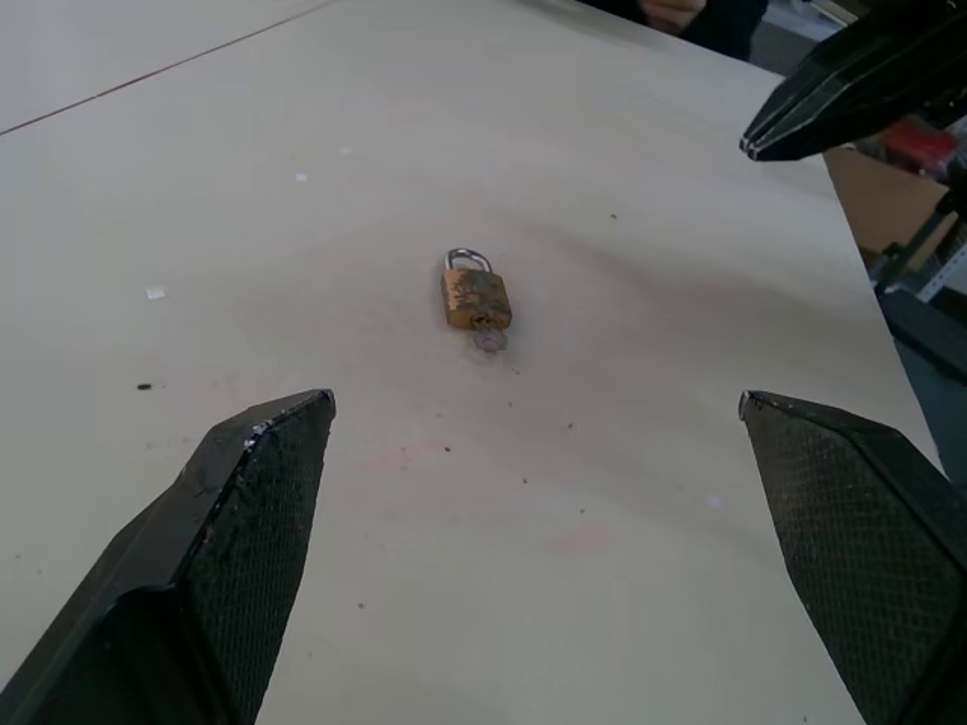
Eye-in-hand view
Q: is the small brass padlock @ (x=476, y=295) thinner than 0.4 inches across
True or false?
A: false
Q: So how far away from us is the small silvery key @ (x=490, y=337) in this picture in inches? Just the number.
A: 8.6
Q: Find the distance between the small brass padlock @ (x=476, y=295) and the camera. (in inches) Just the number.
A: 8.6
